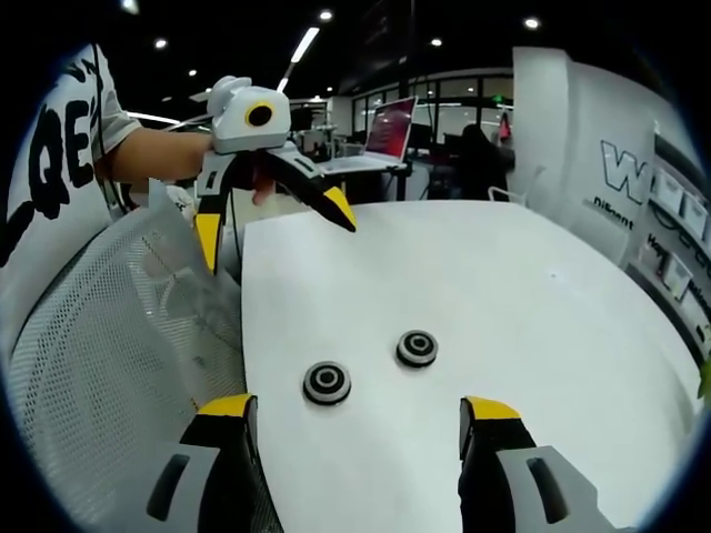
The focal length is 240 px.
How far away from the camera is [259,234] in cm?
47.3

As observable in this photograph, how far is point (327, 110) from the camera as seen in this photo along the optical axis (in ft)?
13.212

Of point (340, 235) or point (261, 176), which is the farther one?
point (340, 235)

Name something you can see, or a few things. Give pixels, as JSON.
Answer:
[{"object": "mesh office chair", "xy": [123, 334]}]

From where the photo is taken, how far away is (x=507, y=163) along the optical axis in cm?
180.7

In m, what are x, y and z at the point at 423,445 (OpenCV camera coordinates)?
(0.055, 0.137, 0.157)

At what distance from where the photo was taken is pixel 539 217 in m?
0.786

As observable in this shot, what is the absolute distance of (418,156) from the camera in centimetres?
223.9

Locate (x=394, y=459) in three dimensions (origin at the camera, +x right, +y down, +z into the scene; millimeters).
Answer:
(29, 142, 149)

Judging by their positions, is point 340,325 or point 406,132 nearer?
point 340,325

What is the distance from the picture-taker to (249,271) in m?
0.356

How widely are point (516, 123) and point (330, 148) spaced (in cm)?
307.1

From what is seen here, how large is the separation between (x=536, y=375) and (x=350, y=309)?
25.0 centimetres

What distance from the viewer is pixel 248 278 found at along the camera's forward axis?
13.45 inches

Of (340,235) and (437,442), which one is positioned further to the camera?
(340,235)

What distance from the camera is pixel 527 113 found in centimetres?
139.7

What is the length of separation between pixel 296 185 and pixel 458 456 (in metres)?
0.290

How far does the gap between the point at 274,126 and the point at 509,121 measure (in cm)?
279.2
